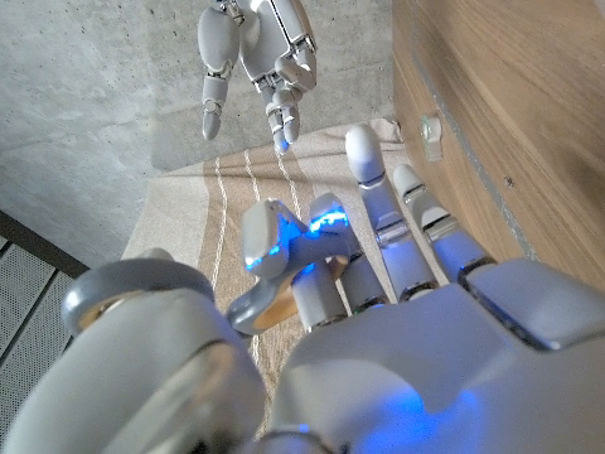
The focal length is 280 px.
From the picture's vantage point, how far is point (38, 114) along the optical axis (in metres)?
0.949

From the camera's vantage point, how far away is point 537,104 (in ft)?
0.702

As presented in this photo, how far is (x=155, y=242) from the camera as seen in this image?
2.791ft

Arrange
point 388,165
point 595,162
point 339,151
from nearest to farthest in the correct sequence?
point 595,162 < point 388,165 < point 339,151

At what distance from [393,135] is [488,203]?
56.9 centimetres

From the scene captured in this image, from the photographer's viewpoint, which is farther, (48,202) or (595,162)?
(48,202)

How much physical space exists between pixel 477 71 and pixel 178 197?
88.1 centimetres

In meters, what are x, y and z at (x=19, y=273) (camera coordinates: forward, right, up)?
(1.254, -1.101, -0.169)

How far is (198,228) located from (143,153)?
39.8 cm

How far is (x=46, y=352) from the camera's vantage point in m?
1.248

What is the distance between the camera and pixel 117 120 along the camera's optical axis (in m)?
0.959

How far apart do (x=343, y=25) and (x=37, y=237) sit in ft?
4.774

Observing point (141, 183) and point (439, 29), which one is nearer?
point (439, 29)

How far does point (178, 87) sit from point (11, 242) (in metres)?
0.957

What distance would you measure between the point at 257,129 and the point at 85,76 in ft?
1.536

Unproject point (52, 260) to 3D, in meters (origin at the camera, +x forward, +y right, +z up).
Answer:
(1.371, -1.077, -0.137)

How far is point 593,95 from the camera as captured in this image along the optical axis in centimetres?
16.2

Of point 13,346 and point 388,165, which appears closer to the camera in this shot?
point 388,165

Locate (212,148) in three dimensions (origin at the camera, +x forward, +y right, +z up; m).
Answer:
(1.023, -0.303, 0.249)

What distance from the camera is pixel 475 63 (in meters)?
0.311

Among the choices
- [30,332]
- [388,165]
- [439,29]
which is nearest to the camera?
[439,29]

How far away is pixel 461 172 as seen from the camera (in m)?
0.395

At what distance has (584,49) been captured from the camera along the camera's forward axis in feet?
0.537
